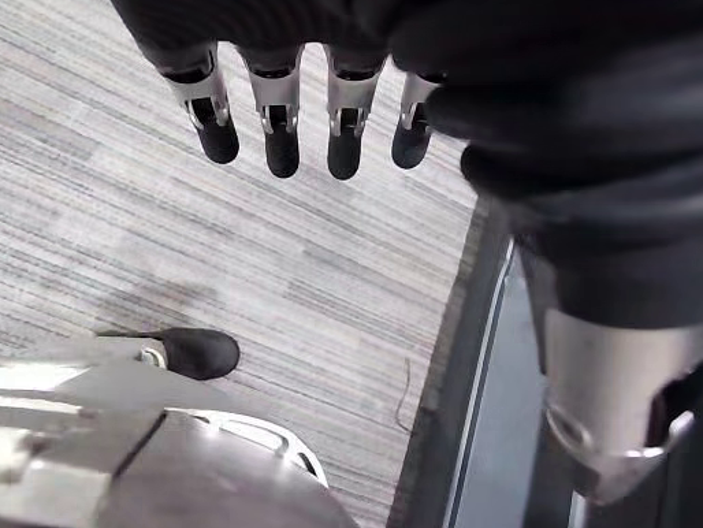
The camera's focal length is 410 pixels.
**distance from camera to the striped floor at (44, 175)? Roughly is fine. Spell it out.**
fifty-one centimetres

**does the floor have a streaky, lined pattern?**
yes, it does

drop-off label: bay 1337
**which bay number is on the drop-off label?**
1337

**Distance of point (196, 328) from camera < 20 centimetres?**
no

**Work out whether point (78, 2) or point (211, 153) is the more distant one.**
point (78, 2)

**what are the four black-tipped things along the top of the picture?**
robot fingers

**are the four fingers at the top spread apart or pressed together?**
spread apart

